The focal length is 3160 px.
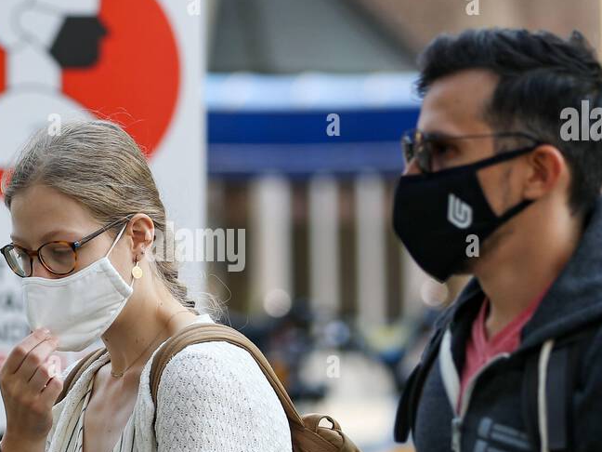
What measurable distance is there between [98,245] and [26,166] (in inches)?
6.2

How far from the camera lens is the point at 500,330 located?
5054mm

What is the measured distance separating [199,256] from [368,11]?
30851 millimetres

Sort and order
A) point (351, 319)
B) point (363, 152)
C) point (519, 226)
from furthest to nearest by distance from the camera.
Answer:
1. point (351, 319)
2. point (363, 152)
3. point (519, 226)

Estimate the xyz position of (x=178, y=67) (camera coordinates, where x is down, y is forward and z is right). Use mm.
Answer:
(-372, 7437, -287)

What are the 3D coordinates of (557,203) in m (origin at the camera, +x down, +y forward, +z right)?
(-0.04, 4.96, 0.40)

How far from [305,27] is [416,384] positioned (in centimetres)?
3034

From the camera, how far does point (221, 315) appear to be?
201 inches

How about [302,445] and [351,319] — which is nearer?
[302,445]

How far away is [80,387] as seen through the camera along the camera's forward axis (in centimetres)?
462

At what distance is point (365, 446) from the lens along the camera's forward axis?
1856 cm

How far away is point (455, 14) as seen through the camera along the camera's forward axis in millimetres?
37610

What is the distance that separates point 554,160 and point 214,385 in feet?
3.74

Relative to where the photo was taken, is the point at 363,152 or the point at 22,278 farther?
the point at 363,152

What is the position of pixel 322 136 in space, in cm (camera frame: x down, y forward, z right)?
(-81, 2861, 20)

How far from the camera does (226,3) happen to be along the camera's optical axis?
36833 mm

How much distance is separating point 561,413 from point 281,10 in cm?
3205

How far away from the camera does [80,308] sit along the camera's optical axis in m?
4.35

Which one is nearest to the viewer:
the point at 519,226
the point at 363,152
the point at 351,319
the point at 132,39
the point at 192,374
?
the point at 192,374

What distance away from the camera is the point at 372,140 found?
90.1 feet

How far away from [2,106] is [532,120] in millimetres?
2775

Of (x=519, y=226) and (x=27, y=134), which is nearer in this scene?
(x=519, y=226)
